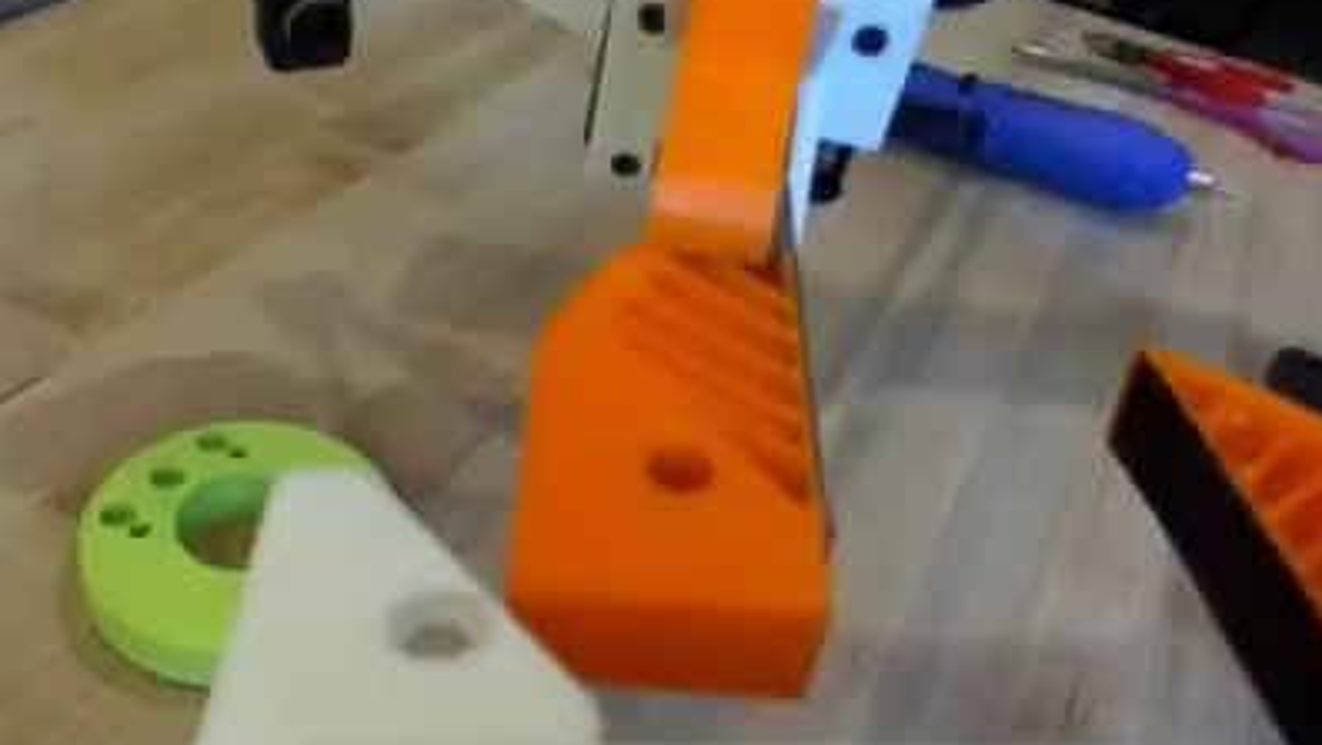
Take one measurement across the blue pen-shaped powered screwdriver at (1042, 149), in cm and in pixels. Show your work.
Actual size ≈ 4.6 cm
Edge pixels: (1031, 184), (1059, 99)
Size in the image = √((1059 - 1031)² + (184 - 99)²) = 89 px
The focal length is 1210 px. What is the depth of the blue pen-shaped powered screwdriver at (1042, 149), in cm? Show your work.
Depth = focal length × actual size / size in the image = 1210 × 4.6 / 89 = 62.5 cm
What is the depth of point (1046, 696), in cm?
36.6
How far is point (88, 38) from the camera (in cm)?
61.2
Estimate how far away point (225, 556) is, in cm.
35.5
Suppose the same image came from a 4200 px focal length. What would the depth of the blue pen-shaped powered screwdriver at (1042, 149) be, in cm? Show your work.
Depth = focal length × actual size / size in the image = 4200 × 4.6 / 89 = 217.1 cm
